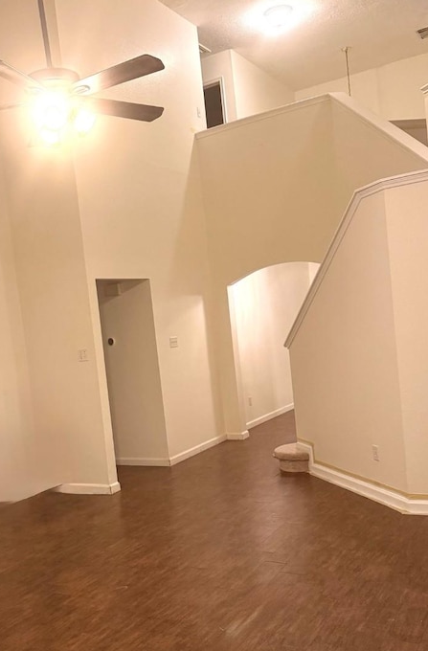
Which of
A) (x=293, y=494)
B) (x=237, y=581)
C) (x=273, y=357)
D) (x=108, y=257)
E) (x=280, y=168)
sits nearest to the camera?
(x=237, y=581)

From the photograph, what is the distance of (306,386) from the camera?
582 cm

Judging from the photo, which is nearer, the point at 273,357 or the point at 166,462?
the point at 166,462

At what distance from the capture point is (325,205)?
7126 millimetres

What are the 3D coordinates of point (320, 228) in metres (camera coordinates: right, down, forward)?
(1.21, -1.10, 7.17)

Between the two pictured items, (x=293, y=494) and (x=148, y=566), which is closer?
(x=148, y=566)

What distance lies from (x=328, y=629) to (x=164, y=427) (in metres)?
4.01

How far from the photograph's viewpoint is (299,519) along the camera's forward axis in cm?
460

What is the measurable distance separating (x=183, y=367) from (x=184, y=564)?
3.39m

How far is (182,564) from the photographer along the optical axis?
3.97m

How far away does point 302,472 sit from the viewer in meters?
5.89

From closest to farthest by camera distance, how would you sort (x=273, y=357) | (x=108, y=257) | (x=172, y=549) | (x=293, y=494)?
1. (x=172, y=549)
2. (x=293, y=494)
3. (x=108, y=257)
4. (x=273, y=357)

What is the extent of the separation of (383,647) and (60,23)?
19.0 feet

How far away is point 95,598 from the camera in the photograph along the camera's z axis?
3561 millimetres

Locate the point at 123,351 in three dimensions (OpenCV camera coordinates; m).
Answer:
(-1.05, 0.31, 7.03)

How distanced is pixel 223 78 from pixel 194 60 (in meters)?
1.40

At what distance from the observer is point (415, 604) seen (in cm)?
312

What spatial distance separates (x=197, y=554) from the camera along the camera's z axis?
4116 mm

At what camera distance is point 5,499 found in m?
5.84

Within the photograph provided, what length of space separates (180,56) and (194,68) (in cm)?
31

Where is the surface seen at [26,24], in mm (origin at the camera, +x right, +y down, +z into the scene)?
(-1797, -2862, 5981)

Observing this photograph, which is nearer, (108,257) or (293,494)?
(293,494)

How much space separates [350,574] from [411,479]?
3.62ft
